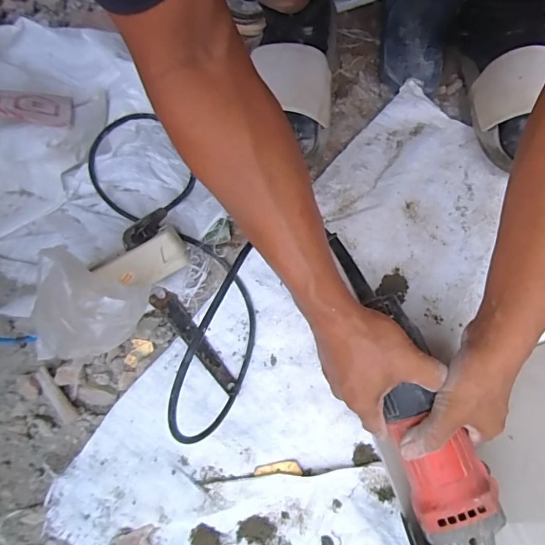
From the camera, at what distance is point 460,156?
1.523 feet

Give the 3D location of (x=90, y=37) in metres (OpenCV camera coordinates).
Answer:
(-0.231, -0.299, 0.533)

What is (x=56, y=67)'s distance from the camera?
530 mm

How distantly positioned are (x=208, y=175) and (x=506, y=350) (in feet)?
0.825

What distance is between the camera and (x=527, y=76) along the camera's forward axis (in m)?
0.415

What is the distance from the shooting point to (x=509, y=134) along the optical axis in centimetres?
42.7

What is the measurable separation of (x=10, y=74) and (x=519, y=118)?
0.575 m

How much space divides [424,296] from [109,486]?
0.386 metres

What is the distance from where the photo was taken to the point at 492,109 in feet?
1.447

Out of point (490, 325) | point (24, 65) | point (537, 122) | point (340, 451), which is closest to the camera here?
point (537, 122)

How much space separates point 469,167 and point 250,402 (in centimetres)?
36.4

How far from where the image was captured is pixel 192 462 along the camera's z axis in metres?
0.430

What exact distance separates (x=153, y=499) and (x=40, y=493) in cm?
12.4

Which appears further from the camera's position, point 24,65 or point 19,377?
point 24,65

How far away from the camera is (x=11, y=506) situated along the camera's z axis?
44.1 centimetres

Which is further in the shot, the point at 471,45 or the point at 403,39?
the point at 403,39

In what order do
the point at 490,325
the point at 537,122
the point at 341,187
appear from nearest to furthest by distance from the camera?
the point at 537,122 → the point at 490,325 → the point at 341,187

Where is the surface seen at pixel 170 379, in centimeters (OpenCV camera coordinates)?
(-10.8, 11.4, 43.3)

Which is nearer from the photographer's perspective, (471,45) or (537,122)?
(537,122)

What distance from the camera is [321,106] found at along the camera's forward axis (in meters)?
0.466

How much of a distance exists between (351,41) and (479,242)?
33.0cm

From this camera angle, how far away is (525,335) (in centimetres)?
28.2

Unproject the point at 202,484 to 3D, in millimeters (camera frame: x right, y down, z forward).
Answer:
(-73, 223, 425)
